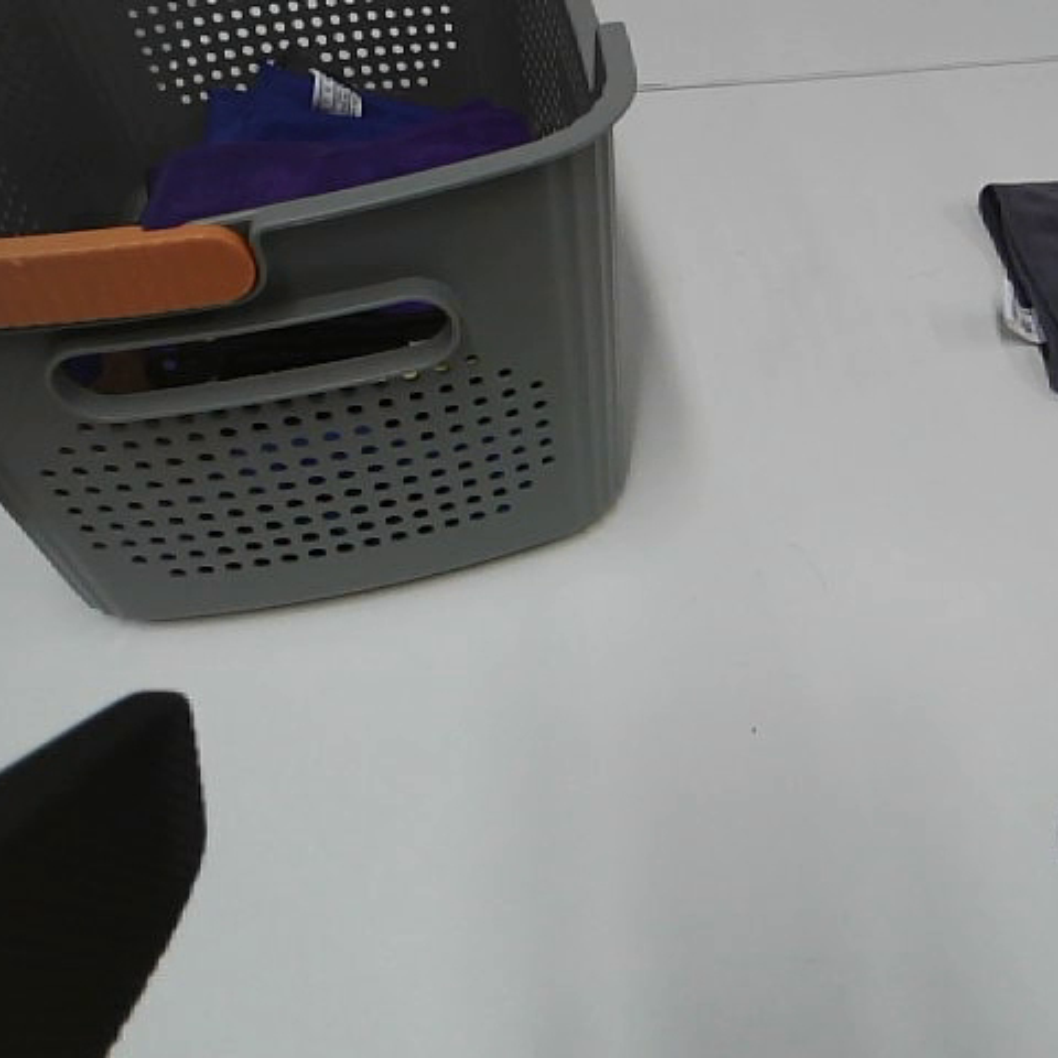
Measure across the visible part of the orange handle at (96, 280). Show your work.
Real span ≈ 2.3 cm
Opposite edges: (92, 229), (100, 321)
Span in pixels = √((100 − 92)² + (321 − 229)²) = 92 px
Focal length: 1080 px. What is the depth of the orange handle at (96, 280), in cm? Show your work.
Distance = focal length × real span / span in pixels = 1080 × 2.3 / 92 = 27.0 cm
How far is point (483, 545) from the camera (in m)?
0.408
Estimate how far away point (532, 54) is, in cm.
49.0
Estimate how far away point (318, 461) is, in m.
0.351
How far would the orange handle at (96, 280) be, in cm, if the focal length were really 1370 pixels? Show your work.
Distance = focal length × real span / span in pixels = 1370 × 2.3 / 92 = 34.2 cm
